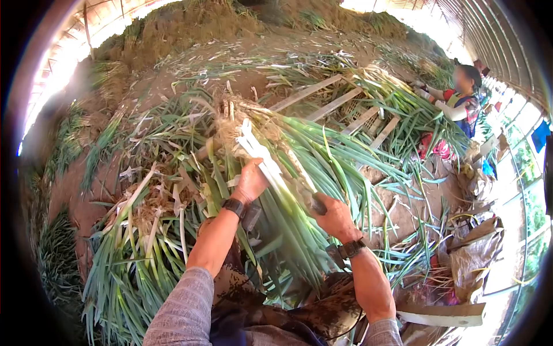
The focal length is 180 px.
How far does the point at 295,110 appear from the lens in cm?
132.8

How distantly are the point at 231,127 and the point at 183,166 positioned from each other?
394 mm

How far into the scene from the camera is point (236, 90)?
1.38 meters

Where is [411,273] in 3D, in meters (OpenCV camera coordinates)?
(0.782, 0.620, 0.802)

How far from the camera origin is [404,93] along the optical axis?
100.1 centimetres

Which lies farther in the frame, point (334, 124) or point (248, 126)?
point (334, 124)

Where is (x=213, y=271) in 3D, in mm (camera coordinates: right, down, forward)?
(-171, 216, 332)

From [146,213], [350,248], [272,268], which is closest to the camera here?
[350,248]

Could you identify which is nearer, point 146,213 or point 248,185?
point 248,185

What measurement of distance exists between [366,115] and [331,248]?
0.82 metres

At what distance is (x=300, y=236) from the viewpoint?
57.0 cm

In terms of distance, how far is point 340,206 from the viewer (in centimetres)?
43.6

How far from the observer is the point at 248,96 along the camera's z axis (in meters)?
1.36

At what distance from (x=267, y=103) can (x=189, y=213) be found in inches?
38.54

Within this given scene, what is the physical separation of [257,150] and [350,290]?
0.47m

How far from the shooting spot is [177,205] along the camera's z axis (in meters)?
0.79

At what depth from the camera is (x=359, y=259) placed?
353 mm

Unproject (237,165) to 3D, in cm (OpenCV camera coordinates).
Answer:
(-19.5, -3.9, 65.5)

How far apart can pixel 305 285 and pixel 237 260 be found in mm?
414

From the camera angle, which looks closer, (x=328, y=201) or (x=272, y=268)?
(x=328, y=201)

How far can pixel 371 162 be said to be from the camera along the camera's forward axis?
789 millimetres

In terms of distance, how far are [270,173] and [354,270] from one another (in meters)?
0.35

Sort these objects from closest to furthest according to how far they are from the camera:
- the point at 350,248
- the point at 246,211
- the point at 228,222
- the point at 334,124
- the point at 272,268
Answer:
the point at 350,248, the point at 228,222, the point at 246,211, the point at 272,268, the point at 334,124
